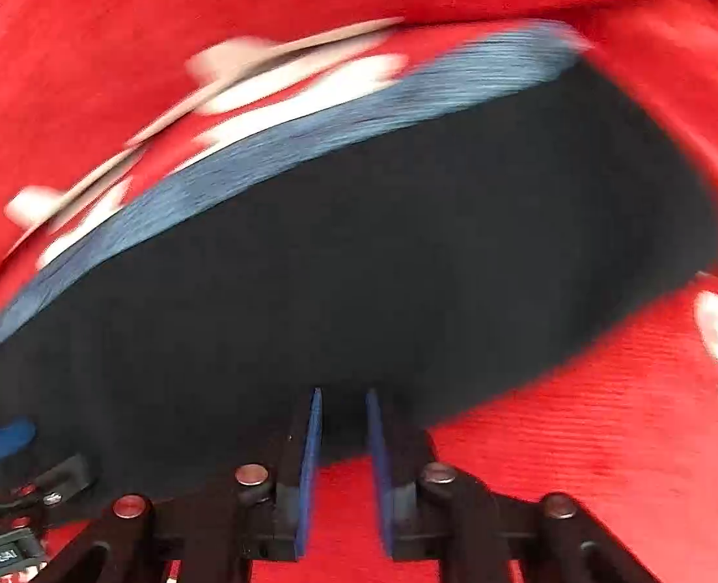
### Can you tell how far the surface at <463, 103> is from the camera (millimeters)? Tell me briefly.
Estimated at 169 mm.

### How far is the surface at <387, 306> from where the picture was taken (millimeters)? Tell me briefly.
The camera is 158 mm from the surface at <387, 306>.

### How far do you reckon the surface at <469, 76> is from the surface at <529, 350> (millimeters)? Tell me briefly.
Approximately 130 mm.

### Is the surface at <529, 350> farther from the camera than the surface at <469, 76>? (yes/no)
No.

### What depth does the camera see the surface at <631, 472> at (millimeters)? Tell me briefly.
The depth is 116 mm.

